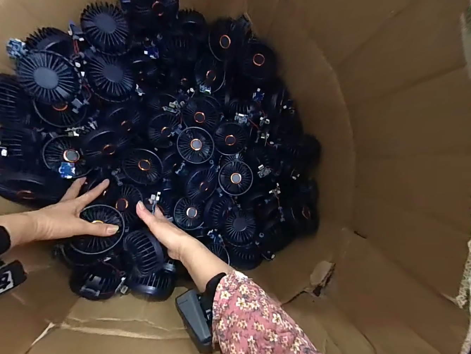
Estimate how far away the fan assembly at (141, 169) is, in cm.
49.7
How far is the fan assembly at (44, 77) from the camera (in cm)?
36.1
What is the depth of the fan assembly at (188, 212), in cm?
54.0
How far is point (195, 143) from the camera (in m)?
0.496
